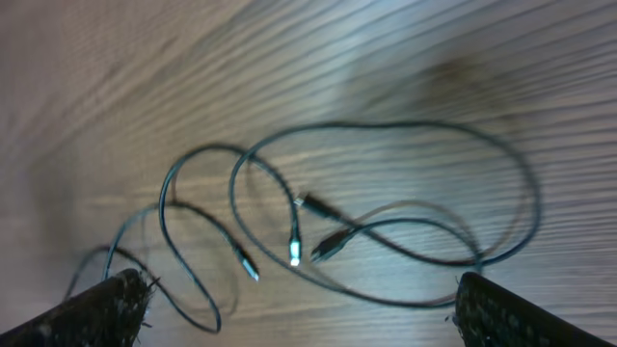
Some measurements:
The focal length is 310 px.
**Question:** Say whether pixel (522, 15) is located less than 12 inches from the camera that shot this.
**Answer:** yes

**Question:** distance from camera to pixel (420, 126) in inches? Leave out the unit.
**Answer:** 8.6

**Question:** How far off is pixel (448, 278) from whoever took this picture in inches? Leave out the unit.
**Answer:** 10.3

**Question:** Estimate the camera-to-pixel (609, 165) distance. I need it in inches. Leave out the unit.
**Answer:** 7.6

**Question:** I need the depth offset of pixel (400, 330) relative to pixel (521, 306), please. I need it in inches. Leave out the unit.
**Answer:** 9.2

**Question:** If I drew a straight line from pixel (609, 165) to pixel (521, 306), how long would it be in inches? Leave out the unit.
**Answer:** 7.5

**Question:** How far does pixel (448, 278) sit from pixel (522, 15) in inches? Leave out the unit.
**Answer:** 7.8

